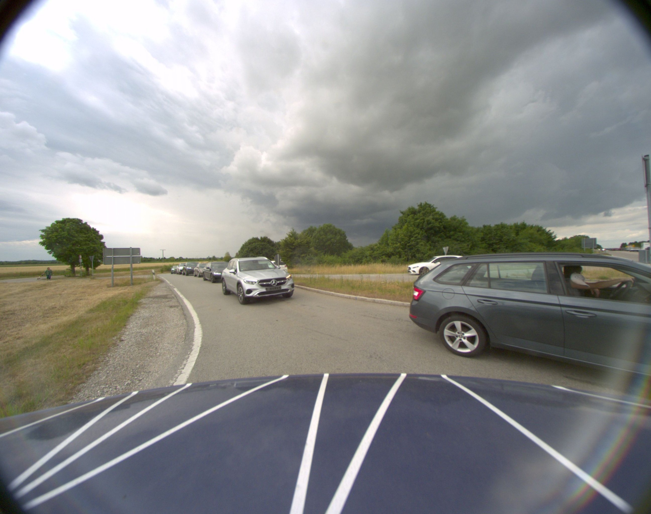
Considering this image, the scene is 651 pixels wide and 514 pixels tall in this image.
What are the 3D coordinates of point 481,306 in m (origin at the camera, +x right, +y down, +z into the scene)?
(2.03, 0.61, 3.00)

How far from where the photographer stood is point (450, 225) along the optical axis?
35.0 m

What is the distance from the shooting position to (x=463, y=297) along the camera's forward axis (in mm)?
3297

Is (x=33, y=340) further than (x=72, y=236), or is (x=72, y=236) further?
(x=72, y=236)

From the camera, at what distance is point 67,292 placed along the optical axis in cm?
1541

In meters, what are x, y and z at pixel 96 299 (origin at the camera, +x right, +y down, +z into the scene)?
(-12.00, 2.07, 11.92)

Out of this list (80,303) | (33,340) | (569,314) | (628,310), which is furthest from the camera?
(80,303)

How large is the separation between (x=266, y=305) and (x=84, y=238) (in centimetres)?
4030

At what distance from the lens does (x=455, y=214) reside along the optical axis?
34.9 meters

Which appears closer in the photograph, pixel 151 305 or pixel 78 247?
pixel 151 305

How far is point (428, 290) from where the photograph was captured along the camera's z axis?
362cm

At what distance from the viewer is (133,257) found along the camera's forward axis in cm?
1760

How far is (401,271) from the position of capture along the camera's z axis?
74.0ft

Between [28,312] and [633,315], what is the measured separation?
1638cm

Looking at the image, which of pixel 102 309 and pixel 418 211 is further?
pixel 418 211

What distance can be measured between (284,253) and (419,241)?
2035cm

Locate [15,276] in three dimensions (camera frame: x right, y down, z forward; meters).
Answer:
(-47.10, 2.60, 34.63)

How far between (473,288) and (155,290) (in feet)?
54.4

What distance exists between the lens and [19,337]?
5710 mm

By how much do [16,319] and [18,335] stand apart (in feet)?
10.0

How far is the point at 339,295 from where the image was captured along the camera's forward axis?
28.1ft

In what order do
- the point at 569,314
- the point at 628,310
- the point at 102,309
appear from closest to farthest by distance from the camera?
the point at 569,314, the point at 628,310, the point at 102,309

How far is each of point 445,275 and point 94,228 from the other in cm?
5372
